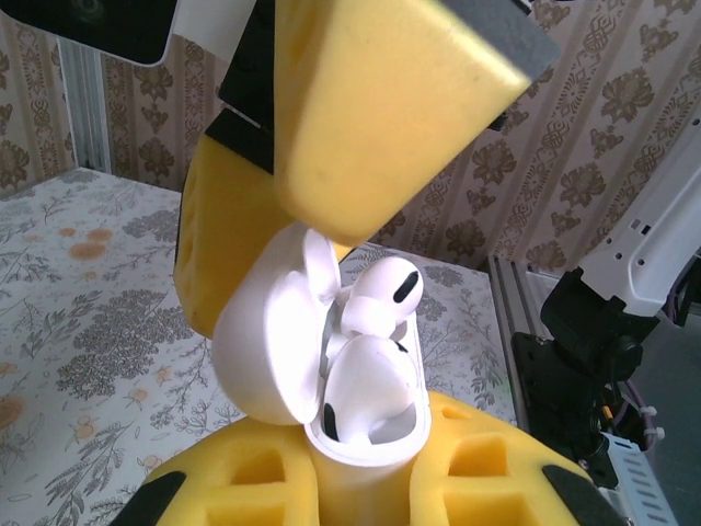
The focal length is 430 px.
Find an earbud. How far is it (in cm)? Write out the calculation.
Pixel: (374, 378)
Opposite edges: (329, 378), (410, 405)
Size in the image = √((410 − 329)² + (405 − 378)²) = 85 px
Actual size ≈ 1.4 cm
Distance from the camera = focal length × actual size ÷ size in the image = 430 × 1.4 ÷ 85 = 7.1 cm
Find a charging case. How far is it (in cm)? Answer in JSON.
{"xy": [278, 340], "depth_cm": 6.1}
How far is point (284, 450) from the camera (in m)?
0.07
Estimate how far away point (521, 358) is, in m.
0.51
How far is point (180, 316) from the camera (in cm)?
46.4
